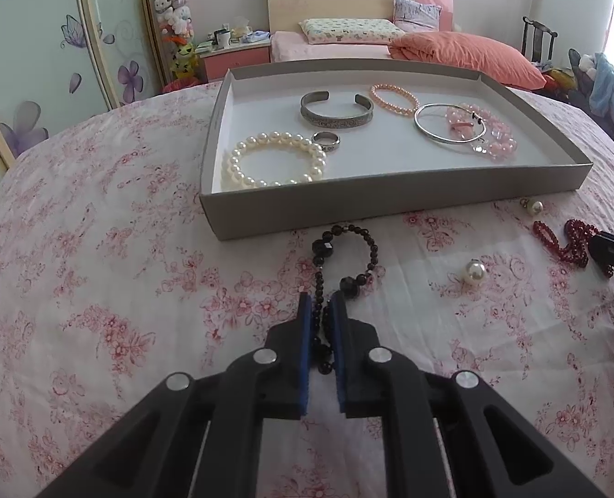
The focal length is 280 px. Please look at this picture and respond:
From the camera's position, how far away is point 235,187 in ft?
0.556

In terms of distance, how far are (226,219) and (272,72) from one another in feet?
0.679

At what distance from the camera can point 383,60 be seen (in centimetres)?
25.8

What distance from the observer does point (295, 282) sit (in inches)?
5.44

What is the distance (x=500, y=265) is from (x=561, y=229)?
0.086 metres

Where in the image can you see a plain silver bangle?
(451, 124)

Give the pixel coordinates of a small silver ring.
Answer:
(325,140)

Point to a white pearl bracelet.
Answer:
[274, 160]

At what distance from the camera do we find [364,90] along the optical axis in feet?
0.865

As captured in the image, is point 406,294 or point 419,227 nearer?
point 406,294

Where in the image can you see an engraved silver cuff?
[336,112]

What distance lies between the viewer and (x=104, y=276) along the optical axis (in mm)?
141

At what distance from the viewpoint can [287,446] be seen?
93mm

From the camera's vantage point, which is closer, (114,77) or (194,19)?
(114,77)

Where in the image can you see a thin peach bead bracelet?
(394, 99)

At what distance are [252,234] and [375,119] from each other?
158 mm

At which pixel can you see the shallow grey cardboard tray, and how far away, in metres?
(396, 206), 0.152 metres

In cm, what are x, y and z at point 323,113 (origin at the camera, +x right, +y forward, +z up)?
(1.4, 23.3, 12.2)

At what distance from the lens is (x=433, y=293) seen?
0.130 meters

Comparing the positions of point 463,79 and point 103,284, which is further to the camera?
point 463,79

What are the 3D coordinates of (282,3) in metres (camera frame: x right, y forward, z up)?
(-0.199, 1.384, 1.677)

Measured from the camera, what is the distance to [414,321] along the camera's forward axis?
12.3 cm

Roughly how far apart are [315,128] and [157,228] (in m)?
0.146
